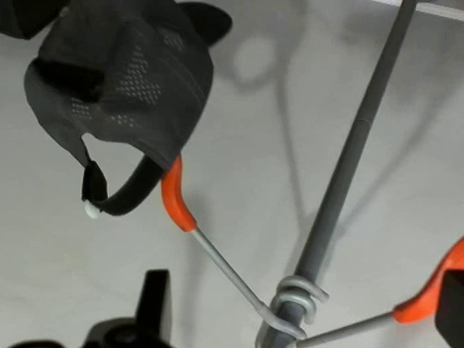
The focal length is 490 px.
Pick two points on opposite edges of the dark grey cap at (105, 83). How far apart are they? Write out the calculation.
Physical size ≈ 13.0 cm
Edges: (41, 46), (191, 133)
Size in the image = √((191 − 41)² + (133 − 46)²) = 173 px
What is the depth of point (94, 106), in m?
0.320
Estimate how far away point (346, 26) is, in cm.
116.4
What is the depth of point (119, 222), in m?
0.810
